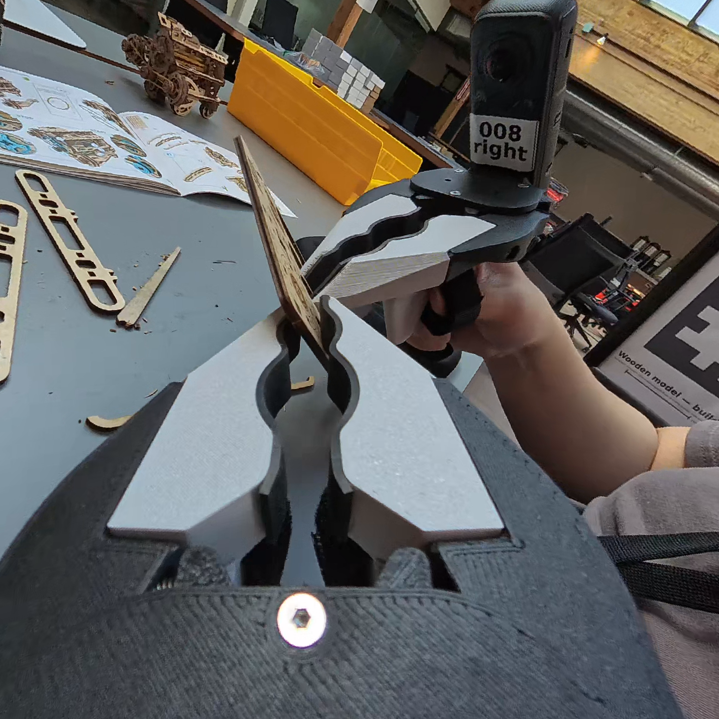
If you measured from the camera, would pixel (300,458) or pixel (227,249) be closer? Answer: pixel (300,458)
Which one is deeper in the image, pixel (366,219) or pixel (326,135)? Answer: pixel (326,135)
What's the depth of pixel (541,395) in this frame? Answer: 312 mm
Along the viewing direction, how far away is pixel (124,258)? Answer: 225 mm
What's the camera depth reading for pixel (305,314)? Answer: 121 mm
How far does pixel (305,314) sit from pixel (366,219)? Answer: 101 mm
